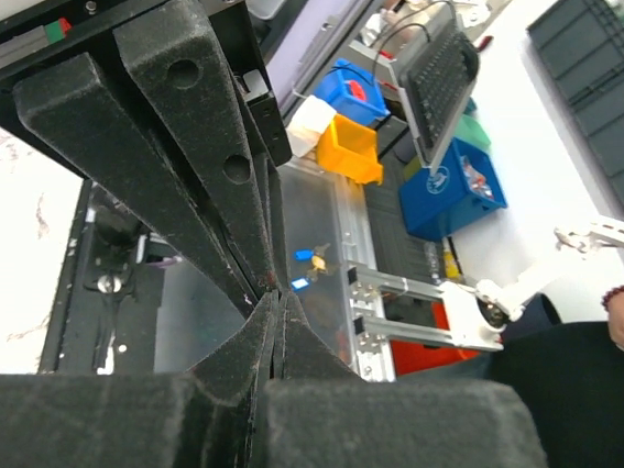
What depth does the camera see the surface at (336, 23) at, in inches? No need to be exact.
28
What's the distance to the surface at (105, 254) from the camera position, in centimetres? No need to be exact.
63
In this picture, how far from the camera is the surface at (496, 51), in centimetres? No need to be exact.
270
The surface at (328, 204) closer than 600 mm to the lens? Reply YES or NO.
NO
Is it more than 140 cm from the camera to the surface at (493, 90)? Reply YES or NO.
YES
